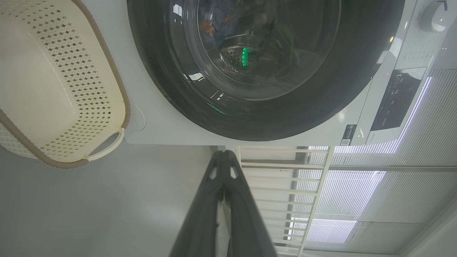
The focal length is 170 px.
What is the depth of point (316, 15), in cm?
33.3
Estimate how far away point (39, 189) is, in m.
0.34
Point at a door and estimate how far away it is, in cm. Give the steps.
Location: (357, 71)
Edges: (146, 70), (376, 70)
Span in pixels = 376 - 146 = 230 px
Actual span ~ 43.9 cm
Distance from the camera = focal length * actual span / span in pixels = 170 * 43.9 / 230 = 32.4 cm
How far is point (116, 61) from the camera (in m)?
0.41
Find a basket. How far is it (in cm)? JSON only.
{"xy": [64, 89], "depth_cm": 40.6}
